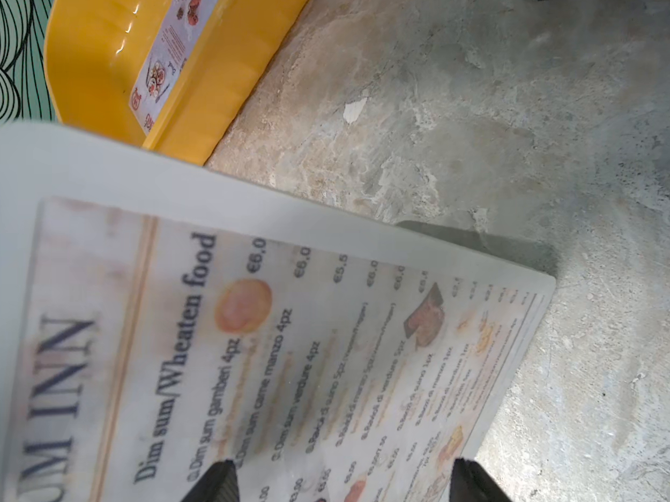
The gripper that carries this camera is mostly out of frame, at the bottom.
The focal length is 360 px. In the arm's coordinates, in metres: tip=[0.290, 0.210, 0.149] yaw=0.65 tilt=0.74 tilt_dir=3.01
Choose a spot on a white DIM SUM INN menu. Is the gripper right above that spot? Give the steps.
White DIM SUM INN menu: at (206, 345)
Where the gripper would land: (430, 408)
Error right in the image ≈ -0.021 m
Error up in the image ≈ 0.035 m
Image right, in the arm's axes = (cos(yaw), sin(yaw)) = (cos(0.65), sin(0.65)) = (0.796, 0.605)
Image up, in the arm's axes = (-sin(yaw), cos(yaw)) = (-0.605, 0.796)
Move = error right × image right + error up × image up = -0.021 × (0.796, 0.605) + 0.035 × (-0.605, 0.796) = (-0.038, 0.015) m
Target = tip + move = (0.290, 0.210) + (-0.038, 0.015) = (0.252, 0.225) m
Length of the move = √((-0.038)² + 0.015²) = 0.041 m
Lined up (within 0.02 m)? 0.041 ≥ 0.02, so no
